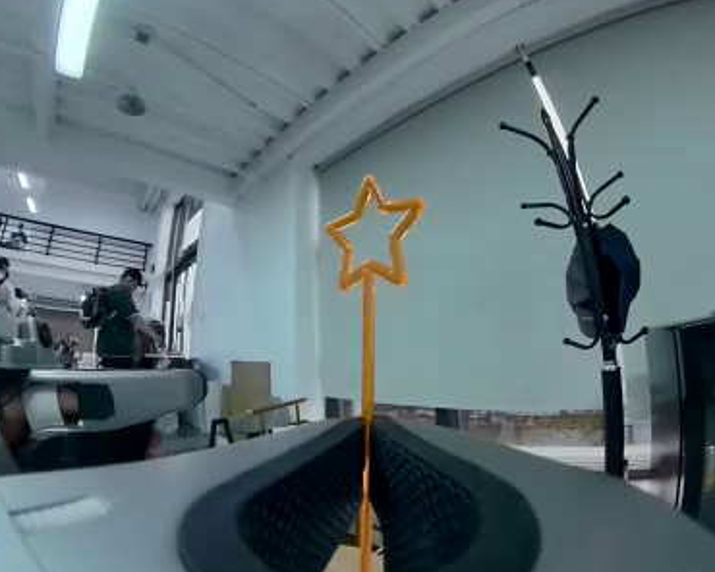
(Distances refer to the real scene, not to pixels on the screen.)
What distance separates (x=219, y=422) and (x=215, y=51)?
2.351 meters

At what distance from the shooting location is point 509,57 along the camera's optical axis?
1.213m

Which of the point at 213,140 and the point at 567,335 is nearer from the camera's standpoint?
the point at 567,335

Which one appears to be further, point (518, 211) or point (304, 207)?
point (304, 207)

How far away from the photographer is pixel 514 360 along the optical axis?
3.727ft

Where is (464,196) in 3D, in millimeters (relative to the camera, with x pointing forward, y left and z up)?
(1377, -542, 455)

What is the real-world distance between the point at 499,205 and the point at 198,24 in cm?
193.6

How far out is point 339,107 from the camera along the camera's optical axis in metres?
1.766

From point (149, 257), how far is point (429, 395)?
24.502 feet

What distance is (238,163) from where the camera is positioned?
2.568m

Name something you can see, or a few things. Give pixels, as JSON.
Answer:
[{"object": "thin orange star stick", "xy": [366, 370]}]

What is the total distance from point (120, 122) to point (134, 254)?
18.243 feet

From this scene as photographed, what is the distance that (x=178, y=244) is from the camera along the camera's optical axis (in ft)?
18.440

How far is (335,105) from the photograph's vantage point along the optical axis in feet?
5.766

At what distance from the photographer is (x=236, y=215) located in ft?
9.226

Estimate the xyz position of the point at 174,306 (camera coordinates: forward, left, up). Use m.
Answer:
(5.091, 3.475, -0.412)

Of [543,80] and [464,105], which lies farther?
[464,105]

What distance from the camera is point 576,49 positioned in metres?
0.967
